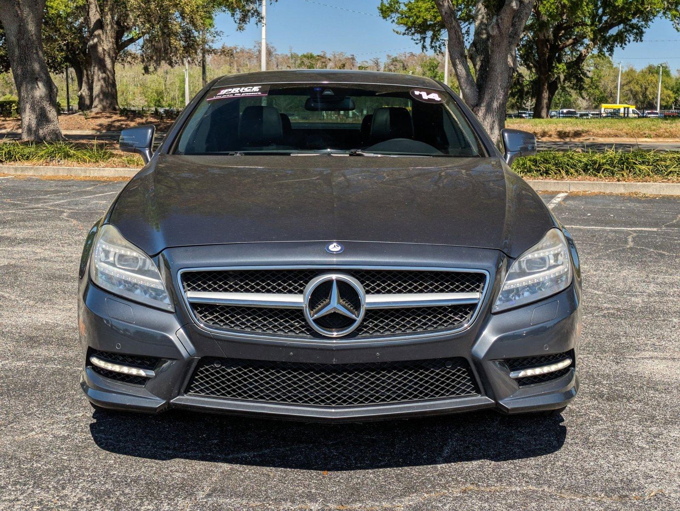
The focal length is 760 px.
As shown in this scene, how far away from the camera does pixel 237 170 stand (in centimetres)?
371

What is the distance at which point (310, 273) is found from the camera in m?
2.75

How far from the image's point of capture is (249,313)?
2.75 meters

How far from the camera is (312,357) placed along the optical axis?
2705 millimetres

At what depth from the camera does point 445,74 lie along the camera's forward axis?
45.6m

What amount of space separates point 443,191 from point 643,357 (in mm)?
1792

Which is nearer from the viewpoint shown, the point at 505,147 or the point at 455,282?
the point at 455,282

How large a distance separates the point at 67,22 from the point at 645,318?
39.0m

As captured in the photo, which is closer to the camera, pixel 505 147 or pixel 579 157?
pixel 505 147

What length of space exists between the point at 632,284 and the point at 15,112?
38306 millimetres

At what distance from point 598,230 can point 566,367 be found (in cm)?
593

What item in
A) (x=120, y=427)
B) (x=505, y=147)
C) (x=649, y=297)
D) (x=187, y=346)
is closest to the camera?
(x=187, y=346)

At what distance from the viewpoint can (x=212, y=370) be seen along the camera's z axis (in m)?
2.76

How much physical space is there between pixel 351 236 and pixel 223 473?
1027mm

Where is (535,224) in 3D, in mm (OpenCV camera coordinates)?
(795, -126, 3088)

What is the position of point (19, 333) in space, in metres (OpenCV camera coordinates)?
(-1.96, 0.48, 4.64)

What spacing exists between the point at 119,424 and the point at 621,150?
1252cm

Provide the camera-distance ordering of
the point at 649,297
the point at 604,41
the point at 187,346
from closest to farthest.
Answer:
the point at 187,346
the point at 649,297
the point at 604,41

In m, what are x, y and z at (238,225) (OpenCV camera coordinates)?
(-0.39, -0.12, 2.93)

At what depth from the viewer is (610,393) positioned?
3771 millimetres

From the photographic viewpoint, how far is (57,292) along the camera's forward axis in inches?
220

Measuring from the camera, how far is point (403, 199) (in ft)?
10.6
